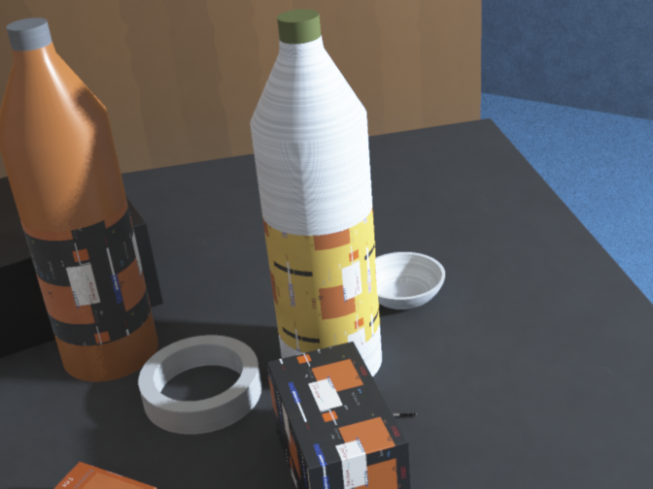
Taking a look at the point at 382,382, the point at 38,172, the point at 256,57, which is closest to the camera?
the point at 38,172

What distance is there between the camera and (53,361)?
834 millimetres

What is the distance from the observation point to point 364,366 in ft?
2.212

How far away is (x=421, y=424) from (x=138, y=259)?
0.282 m

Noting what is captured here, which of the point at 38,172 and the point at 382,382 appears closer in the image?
the point at 38,172

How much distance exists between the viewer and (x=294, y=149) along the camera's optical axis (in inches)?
25.57

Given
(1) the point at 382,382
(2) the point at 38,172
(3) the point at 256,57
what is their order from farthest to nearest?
1. (3) the point at 256,57
2. (1) the point at 382,382
3. (2) the point at 38,172

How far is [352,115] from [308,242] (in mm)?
102

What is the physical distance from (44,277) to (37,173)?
10.3 cm

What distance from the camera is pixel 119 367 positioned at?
31.47 inches

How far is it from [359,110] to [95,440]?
342mm

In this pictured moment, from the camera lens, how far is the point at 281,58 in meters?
0.649

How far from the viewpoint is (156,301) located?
896mm

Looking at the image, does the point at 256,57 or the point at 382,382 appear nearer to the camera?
the point at 382,382

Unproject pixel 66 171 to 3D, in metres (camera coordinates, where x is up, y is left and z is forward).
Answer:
(0.057, 0.201, 0.698)

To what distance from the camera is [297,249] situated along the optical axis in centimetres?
69.5

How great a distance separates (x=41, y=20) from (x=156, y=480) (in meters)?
0.361

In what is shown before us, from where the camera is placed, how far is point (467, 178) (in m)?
1.078

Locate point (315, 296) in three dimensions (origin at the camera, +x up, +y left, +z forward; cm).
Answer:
(-4.1, 0.9, 71.4)

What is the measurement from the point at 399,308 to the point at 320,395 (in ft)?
0.692

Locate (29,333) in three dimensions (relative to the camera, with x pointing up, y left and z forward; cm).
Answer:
(-8.3, 27.8, 84.7)

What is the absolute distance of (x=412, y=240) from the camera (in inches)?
38.04
